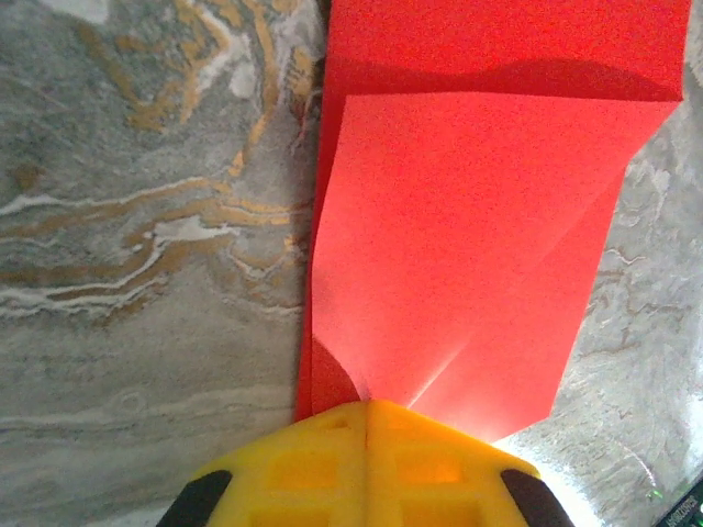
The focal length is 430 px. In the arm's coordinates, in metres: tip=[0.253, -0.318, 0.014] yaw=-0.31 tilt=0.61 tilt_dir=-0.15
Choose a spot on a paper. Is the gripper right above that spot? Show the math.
Paper: pixel (484, 123)
Going straight down, the gripper lands at: (360, 423)
Error right in the picture ≈ 0.026 m
Error up in the picture ≈ 0.062 m
Picture right, in the arm's axes = (cos(yaw), sin(yaw)) = (cos(-0.31), sin(-0.31)) = (0.952, -0.305)
Picture up, in the arm's axes = (-sin(yaw), cos(yaw)) = (0.305, 0.952)
Move = error right × picture right + error up × picture up = 0.026 × (0.952, -0.305) + 0.062 × (0.305, 0.952) = (0.044, 0.051) m
Goal = tip + move = (0.253, -0.318) + (0.044, 0.051) = (0.297, -0.267) m
Distance to move = √(0.044² + 0.051²) = 0.067 m
Lined up (within 0.02 m)? 0.067 ≥ 0.02, so no
